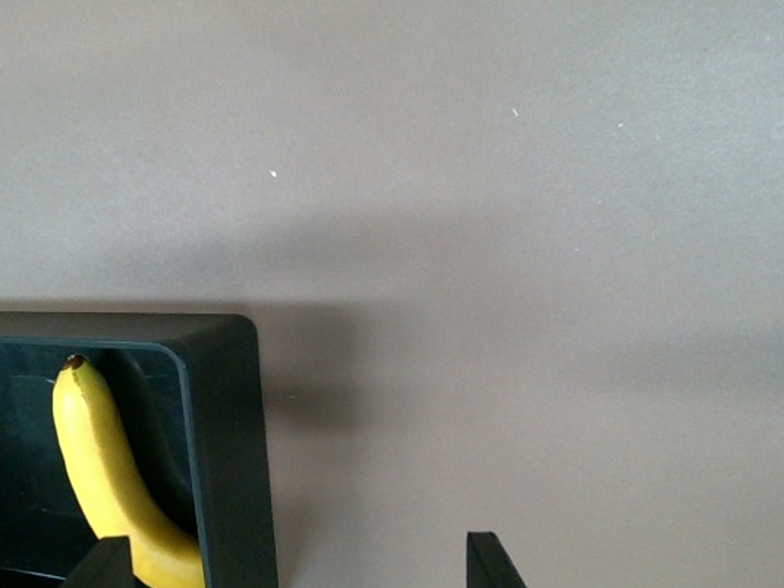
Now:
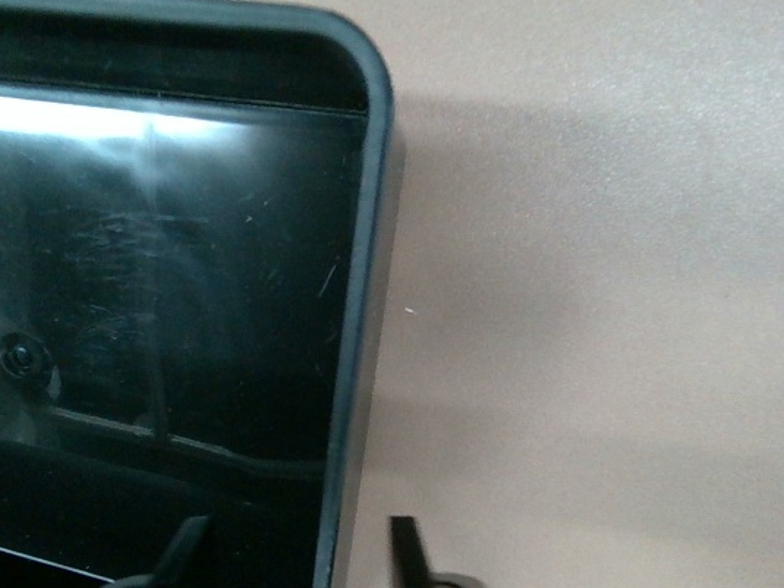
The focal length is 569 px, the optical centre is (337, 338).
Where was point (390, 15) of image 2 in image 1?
[245, 252]
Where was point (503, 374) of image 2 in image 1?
[348, 422]
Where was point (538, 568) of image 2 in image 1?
[401, 534]
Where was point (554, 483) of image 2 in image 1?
[393, 480]
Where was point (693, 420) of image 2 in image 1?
[452, 431]
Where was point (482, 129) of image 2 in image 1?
[302, 298]
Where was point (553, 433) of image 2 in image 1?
[384, 451]
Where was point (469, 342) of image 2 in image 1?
[326, 407]
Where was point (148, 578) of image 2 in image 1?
on the gripper
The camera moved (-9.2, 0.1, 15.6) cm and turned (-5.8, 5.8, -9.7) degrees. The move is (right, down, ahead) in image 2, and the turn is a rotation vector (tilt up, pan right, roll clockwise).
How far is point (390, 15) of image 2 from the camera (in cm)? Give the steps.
In image 1: (245, 252)
Lens distortion: small
With the camera's turn undone = (245, 252) rotated by (5.8, -5.8, 9.7) degrees = (204, 170)
Disparity in x = 204 − 390 = -186 px
Pixels from centre = 204 − 337 = -133 px
Depth = (focal length × move right − pixels from centre × move ahead) / disparity = (569 × (-9.2) − (-133) × 15.6) / (-186) = (-5234.8 − (-2074.8)) / (-186) = -3160 / (-186) = 17.0 cm
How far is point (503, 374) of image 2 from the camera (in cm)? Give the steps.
In image 1: (348, 422)
Lens distortion: small
With the camera's turn undone = (348, 422) rotated by (5.8, -5.8, 9.7) degrees = (281, 360)
Disparity in x = 281 − 503 = -222 px
Pixels from centre = 281 − 337 = -56 px
Depth = (focal length × move right − pixels from centre × move ahead) / disparity = (569 × (-9.2) − (-56) × 15.6) / (-222) = (-5234.8 − (-873.6)) / (-222) = -4361.2 / (-222) = 19.6 cm
